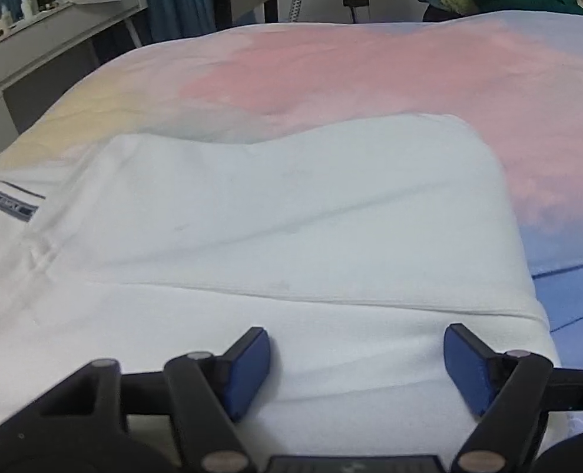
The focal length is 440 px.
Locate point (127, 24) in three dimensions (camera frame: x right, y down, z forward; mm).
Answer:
(-766, -935, 1718)

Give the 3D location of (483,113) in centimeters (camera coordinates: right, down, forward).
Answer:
(17.0, -11.3, 35.9)

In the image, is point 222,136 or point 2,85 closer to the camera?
point 222,136

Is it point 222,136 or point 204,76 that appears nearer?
point 222,136

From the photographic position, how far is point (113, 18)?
61.17 inches

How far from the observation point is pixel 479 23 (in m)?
0.49

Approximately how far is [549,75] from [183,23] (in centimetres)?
181.2

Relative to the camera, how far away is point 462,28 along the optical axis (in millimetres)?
491

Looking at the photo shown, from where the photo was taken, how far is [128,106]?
1.632ft

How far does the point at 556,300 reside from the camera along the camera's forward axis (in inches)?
8.14

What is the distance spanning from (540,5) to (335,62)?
2.929 feet

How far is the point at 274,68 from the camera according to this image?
1.638ft

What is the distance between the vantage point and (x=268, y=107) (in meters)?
0.44

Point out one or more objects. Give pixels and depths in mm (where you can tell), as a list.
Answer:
- pastel bedspread [553, 103]: 353 mm
- white garment [253, 245]
- grey dressing table [17, 44]: 1149 mm

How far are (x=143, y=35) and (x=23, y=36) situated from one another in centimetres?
78.3

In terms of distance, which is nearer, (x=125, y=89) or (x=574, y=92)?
(x=574, y=92)

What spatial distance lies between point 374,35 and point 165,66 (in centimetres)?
28.5

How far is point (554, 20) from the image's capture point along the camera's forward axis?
1.521 ft
